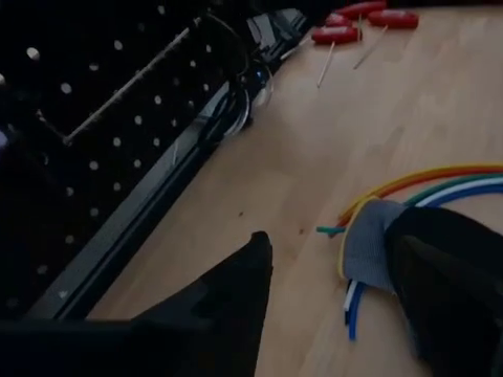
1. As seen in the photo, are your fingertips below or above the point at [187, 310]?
above
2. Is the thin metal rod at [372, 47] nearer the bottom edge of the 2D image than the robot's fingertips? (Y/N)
N
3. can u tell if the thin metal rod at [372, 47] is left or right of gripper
right
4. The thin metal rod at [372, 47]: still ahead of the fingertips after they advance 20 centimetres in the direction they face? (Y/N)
Y
